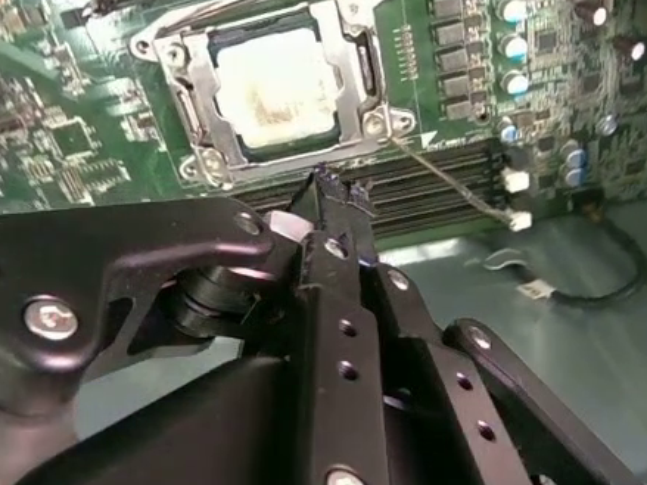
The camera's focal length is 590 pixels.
real distance the cpu cover at (x=192, y=89) to the spot at (x=0, y=249):
16.9cm
point-to-point distance the spot at (x=176, y=61)–the spot at (x=369, y=243):
12.6cm
depth of the spot at (x=176, y=61):
22.0cm
the spot at (x=410, y=367) to the spot at (x=80, y=56) straight line:
19.2cm
